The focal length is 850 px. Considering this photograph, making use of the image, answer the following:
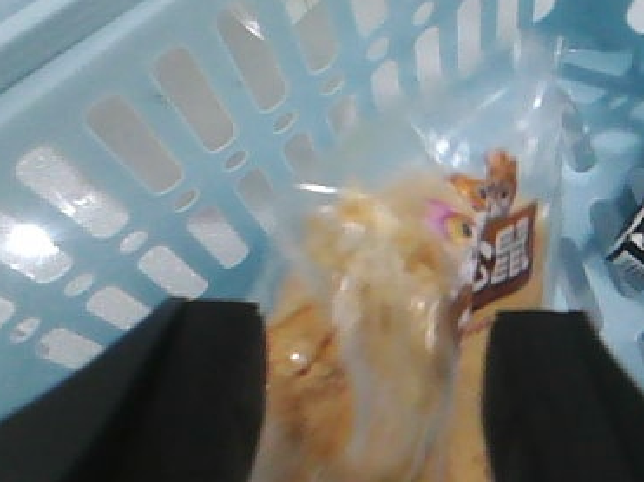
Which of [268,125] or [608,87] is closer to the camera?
[268,125]

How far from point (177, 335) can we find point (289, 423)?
0.349ft

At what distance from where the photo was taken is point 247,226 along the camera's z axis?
30.9 cm

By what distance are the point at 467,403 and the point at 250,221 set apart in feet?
0.405

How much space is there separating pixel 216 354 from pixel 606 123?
0.273m

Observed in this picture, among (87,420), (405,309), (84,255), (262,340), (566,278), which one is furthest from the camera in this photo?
(566,278)

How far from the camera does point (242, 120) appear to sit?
254 millimetres

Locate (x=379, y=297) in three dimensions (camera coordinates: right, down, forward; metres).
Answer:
(0.015, 0.015, 0.222)

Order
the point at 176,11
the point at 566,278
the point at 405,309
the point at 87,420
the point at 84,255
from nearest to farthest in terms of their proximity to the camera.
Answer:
the point at 87,420
the point at 176,11
the point at 405,309
the point at 84,255
the point at 566,278

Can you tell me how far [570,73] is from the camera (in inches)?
13.71

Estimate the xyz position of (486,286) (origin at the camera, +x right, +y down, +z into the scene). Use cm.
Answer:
(4.7, 1.3, 23.9)

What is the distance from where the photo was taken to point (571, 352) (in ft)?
0.339

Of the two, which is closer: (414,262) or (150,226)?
(414,262)

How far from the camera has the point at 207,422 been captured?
0.313 ft

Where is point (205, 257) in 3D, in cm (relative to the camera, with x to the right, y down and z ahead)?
(-4.1, 0.6, 30.6)

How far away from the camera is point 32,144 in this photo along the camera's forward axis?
19.9 cm

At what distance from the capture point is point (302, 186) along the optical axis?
31.2cm

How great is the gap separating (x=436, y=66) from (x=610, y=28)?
79 mm

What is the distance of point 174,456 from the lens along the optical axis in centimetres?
9.0

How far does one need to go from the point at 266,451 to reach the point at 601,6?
21.9 centimetres

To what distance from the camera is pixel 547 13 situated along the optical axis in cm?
33.2

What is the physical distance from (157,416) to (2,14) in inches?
4.53

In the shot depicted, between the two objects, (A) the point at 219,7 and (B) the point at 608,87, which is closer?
(A) the point at 219,7
